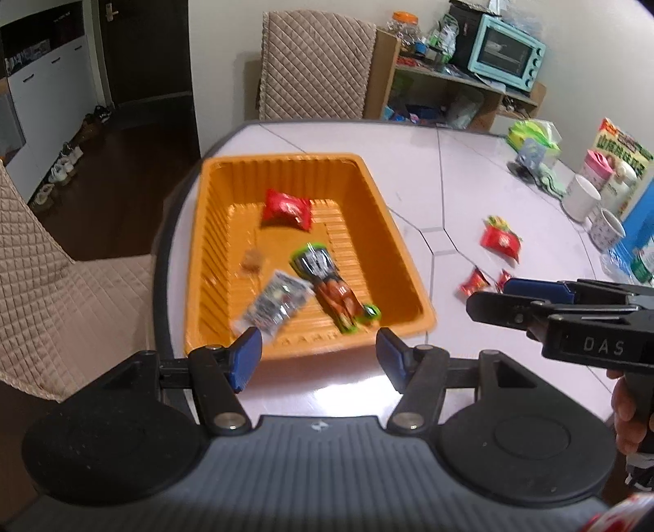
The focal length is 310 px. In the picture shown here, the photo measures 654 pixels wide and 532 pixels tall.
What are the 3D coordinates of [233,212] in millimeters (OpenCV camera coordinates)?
(-118, -64, 405)

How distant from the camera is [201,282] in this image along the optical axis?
0.259m

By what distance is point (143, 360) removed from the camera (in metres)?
0.082

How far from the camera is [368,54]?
1.005 meters

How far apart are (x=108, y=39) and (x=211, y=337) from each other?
3.164 meters

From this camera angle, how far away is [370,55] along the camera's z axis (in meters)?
1.008

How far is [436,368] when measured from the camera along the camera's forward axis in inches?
3.29

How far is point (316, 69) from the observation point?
1.027 meters

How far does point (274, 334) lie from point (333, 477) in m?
0.250

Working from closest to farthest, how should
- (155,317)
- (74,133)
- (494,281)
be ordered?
(155,317) → (494,281) → (74,133)

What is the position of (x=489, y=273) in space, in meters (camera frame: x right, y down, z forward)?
(0.246, 0.022, 0.391)

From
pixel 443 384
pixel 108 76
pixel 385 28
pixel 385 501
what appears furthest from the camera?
pixel 108 76

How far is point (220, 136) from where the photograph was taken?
142.0 cm

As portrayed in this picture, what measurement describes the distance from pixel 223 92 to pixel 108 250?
0.938m

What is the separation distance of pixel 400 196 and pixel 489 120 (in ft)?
3.713

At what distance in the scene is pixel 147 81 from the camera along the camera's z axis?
2.187 metres

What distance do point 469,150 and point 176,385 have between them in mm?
751

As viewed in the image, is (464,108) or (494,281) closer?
(494,281)

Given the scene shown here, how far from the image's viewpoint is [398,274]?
0.997 feet

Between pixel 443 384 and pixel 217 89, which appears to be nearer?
pixel 443 384

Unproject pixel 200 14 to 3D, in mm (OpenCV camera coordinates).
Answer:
(-501, -1028, 905)

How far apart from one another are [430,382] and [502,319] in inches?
4.34

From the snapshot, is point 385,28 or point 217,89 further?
point 217,89
